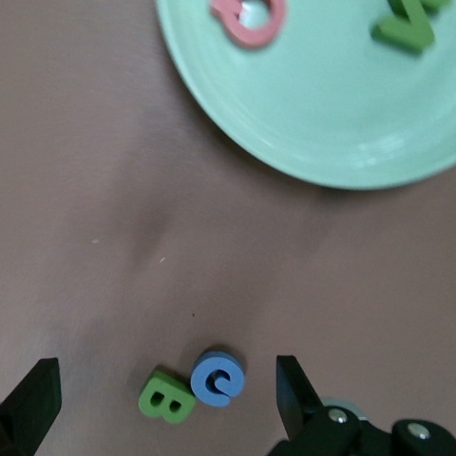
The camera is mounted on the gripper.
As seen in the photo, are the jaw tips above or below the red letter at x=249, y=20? Below.
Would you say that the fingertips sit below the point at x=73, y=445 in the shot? No.
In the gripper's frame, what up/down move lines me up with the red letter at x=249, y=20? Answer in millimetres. Up: 164 millimetres.
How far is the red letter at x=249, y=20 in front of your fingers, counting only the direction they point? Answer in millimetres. 44 millimetres.
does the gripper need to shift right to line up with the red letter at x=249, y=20 Yes.
